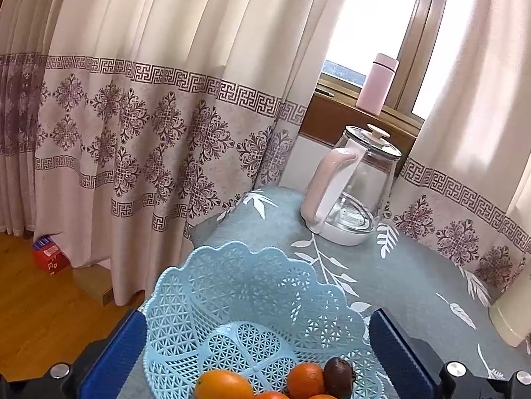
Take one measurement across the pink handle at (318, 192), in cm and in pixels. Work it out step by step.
Physical size ≈ 13.0 cm
Edges: (303, 218), (346, 147)
Size in the image = √((346 − 303)² + (218 − 147)²) = 83 px
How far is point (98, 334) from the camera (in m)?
0.88
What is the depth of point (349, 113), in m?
0.60
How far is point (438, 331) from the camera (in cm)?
35.4
